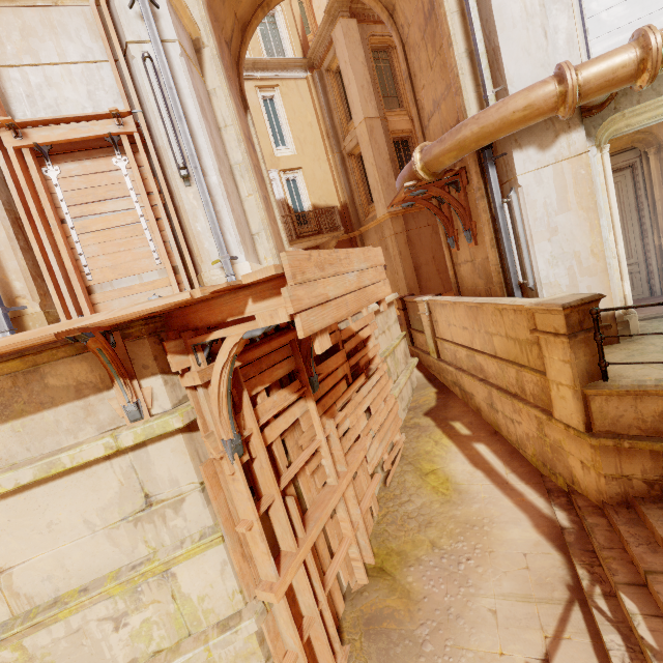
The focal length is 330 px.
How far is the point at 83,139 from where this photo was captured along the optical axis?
447 centimetres

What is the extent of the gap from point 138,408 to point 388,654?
422cm

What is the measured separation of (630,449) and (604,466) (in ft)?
1.40

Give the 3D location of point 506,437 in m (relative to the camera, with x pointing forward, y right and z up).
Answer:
(7.09, 3.73, -2.27)

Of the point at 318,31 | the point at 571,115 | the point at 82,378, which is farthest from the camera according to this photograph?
the point at 318,31

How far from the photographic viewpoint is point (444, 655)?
3904 mm

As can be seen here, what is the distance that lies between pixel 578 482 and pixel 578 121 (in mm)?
5573

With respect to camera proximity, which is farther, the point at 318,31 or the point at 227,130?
the point at 318,31

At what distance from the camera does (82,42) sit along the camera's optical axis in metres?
4.64

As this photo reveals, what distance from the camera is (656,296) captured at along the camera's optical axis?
24.3ft

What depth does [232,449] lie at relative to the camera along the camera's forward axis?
319 centimetres

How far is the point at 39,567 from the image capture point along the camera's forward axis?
2.88 m

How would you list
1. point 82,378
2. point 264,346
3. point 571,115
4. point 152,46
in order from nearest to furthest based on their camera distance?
point 82,378
point 264,346
point 152,46
point 571,115

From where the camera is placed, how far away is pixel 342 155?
16.5 meters

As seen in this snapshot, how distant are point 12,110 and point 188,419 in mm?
4945

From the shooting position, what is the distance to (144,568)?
3.03m

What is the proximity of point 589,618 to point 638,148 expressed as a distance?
28.3ft

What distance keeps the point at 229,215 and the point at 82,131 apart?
208 cm

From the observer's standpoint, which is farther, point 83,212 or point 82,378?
point 83,212

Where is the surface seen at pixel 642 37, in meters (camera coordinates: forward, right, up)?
(4.31, 4.05, 3.82)

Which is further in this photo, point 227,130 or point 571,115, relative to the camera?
point 227,130

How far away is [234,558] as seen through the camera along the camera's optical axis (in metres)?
3.25

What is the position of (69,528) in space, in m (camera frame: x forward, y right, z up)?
(2.94, -2.32, -1.75)
